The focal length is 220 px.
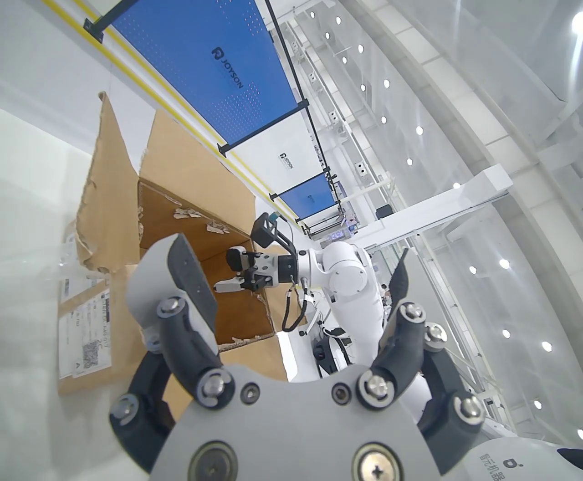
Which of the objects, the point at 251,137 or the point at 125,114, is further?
the point at 251,137

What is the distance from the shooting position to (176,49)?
1.555 metres

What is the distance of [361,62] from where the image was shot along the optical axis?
252.35 inches

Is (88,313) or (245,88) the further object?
(245,88)

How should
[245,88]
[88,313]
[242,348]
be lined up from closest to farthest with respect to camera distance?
[88,313] → [242,348] → [245,88]

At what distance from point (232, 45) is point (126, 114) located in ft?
3.180

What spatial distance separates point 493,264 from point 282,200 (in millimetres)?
5258

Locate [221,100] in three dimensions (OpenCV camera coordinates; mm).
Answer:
(-721, -1328, 2016)

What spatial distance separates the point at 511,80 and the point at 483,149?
4.334 ft

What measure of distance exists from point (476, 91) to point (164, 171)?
21.317ft

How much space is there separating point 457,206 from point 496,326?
3573mm

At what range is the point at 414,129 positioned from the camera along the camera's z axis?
226.95 inches

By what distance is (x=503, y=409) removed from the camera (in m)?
4.710

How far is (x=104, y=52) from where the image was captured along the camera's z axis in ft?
4.288

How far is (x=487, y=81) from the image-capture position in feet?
13.243

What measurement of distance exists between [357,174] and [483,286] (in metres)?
4.566

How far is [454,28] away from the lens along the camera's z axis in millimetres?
4122

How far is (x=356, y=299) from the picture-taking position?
427 mm

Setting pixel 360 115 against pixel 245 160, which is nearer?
pixel 245 160

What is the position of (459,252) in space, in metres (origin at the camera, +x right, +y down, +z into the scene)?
(4.580, 0.329, 5.986)

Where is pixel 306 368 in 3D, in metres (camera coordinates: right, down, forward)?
(0.109, 1.464, 2.458)

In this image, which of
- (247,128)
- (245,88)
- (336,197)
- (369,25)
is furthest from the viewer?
(369,25)

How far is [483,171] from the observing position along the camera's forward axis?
3978 mm
